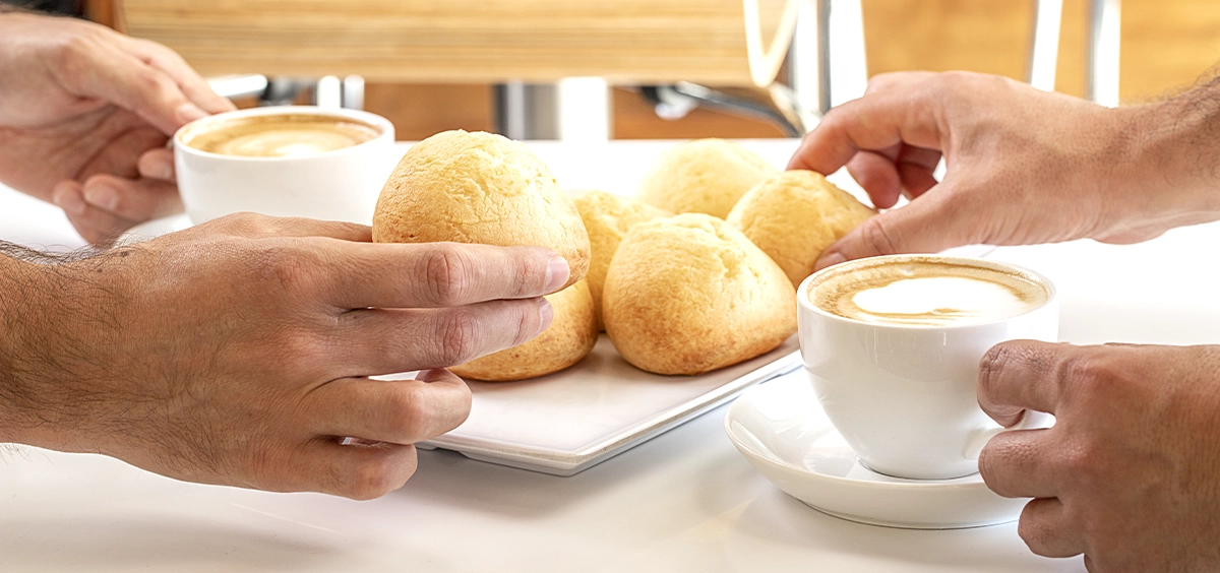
The white saucer located at (837, 470) has a depth from the camera of 0.634 meters.
Seen from the camera, the coffee cup rim located at (931, 258) lies at a depth of 0.654 meters.
The picture puts the bread roll located at (478, 199) at a depth of 0.634 meters.
Of the spot at pixel (737, 311) and the spot at pixel (73, 367), the more distant from the viewpoint is the spot at pixel (737, 311).
The camera sees the white rectangular plate at a depth of 0.679 meters.
Of the two, the spot at pixel (1133, 461) and the spot at pixel (36, 308), the one nearest the camera is the spot at pixel (1133, 461).
